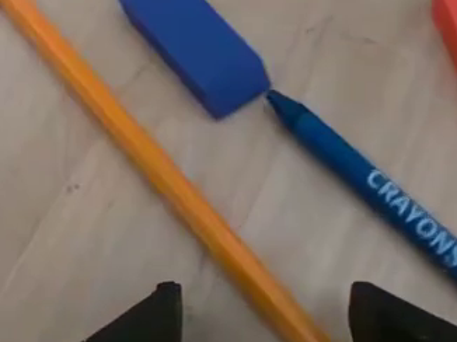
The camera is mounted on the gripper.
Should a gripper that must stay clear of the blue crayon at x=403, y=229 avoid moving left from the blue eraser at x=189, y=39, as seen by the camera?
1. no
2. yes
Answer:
1. no
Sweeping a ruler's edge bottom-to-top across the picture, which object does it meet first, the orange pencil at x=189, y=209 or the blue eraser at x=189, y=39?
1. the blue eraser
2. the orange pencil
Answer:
2. the orange pencil
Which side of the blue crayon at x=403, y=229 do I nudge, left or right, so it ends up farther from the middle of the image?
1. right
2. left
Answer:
2. left
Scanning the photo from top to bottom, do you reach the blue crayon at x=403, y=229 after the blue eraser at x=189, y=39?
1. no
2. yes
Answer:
2. yes
